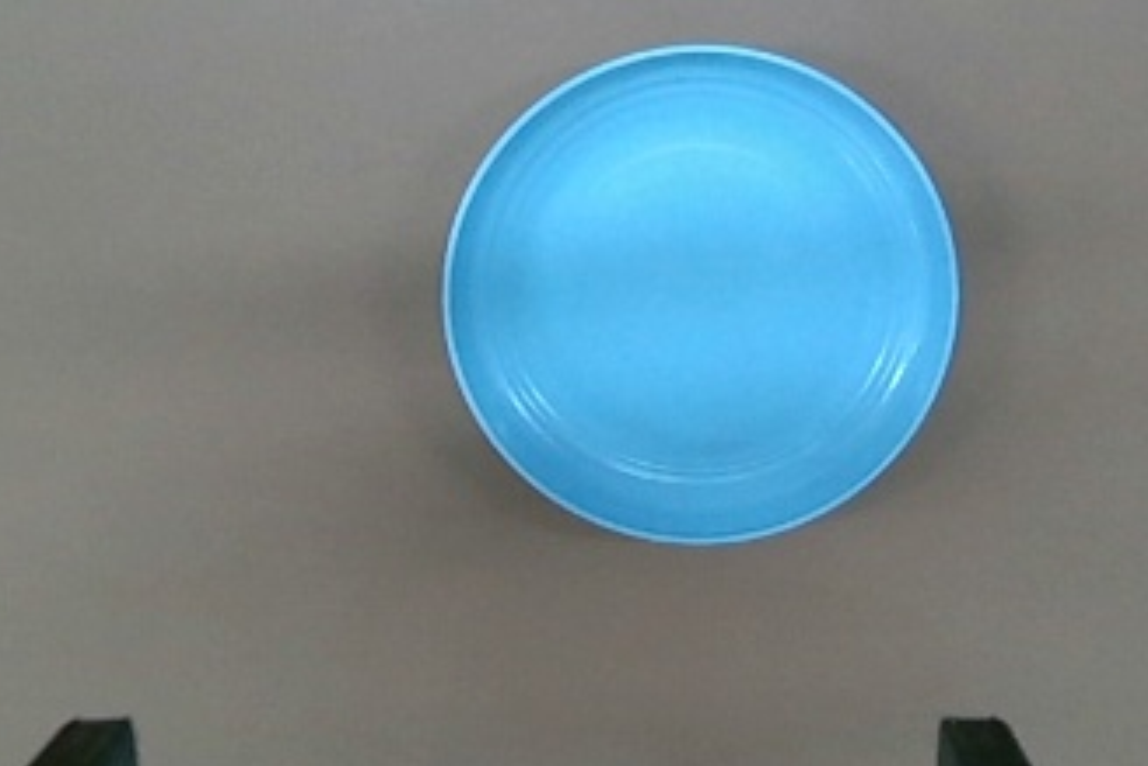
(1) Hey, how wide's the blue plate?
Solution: Approximately 19.6 cm.
